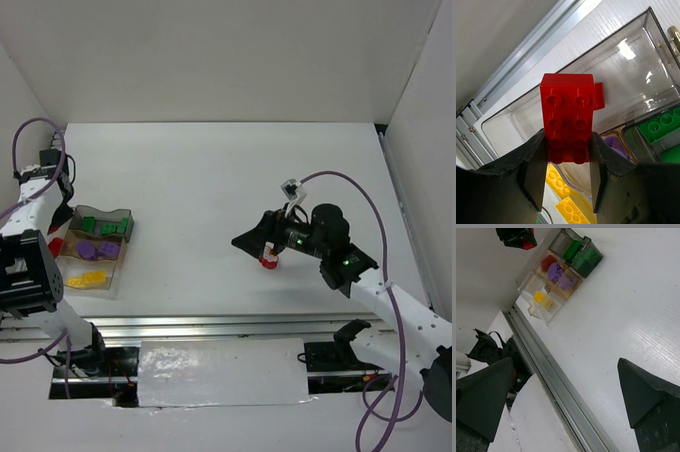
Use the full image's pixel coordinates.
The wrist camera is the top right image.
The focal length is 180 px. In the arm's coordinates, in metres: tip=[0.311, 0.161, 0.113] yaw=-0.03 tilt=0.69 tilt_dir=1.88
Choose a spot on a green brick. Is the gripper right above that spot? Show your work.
Green brick: at (667, 122)
Going straight down, the gripper lands at: (568, 134)
Offset right in the image ≈ 0.090 m
Offset up in the image ≈ -0.006 m, after correcting for the viewing angle (in raw pixels, the point is above the landing spot)
Image right, in the arm's axes = (cos(yaw), sin(yaw)) = (cos(-0.03), sin(-0.03)) = (1.000, -0.030)
Image up, in the arm's axes = (-sin(yaw), cos(yaw)) = (0.030, 1.000)
Move = offset right * image right + offset up * image up = 0.090 * (1.000, -0.030) + (-0.006) * (0.030, 1.000) = (0.090, -0.009) m
Goal = tip + move = (0.311, 0.161) + (0.090, -0.009) = (0.401, 0.152) m
Distance to move = sqrt(0.090^2 + (-0.009)^2) = 0.090 m
Lined up (within 0.02 m)? 0.090 >= 0.02, so no
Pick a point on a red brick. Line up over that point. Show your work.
Red brick: at (567, 112)
Going straight down, the gripper lands at: (568, 134)
Offset right in the image ≈ 0.007 m
Offset up in the image ≈ 0.024 m
Image right, in the arm's axes = (cos(yaw), sin(yaw)) = (cos(-0.03), sin(-0.03)) = (1.000, -0.030)
Image up, in the arm's axes = (-sin(yaw), cos(yaw)) = (0.030, 1.000)
Move = offset right * image right + offset up * image up = 0.007 * (1.000, -0.030) + 0.024 * (0.030, 1.000) = (0.008, 0.024) m
Goal = tip + move = (0.311, 0.161) + (0.008, 0.024) = (0.319, 0.185) m
Distance to move = sqrt(0.008^2 + 0.024^2) = 0.025 m
Lined up before the move (within 0.02 m)? 0.025 >= 0.02, so no
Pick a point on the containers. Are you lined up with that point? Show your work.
Containers: at (651, 56)
Going straight down, the gripper lands at: (568, 134)
Offset right in the image ≈ 0.067 m
Offset up in the image ≈ 0.067 m
Image right, in the arm's axes = (cos(yaw), sin(yaw)) = (cos(-0.03), sin(-0.03)) = (1.000, -0.030)
Image up, in the arm's axes = (-sin(yaw), cos(yaw)) = (0.030, 1.000)
Move = offset right * image right + offset up * image up = 0.067 * (1.000, -0.030) + 0.067 * (0.030, 1.000) = (0.069, 0.065) m
Goal = tip + move = (0.311, 0.161) + (0.069, 0.065) = (0.380, 0.226) m
Distance to move = sqrt(0.069^2 + 0.065^2) = 0.095 m
Lined up (within 0.02 m)? 0.095 >= 0.02, so no
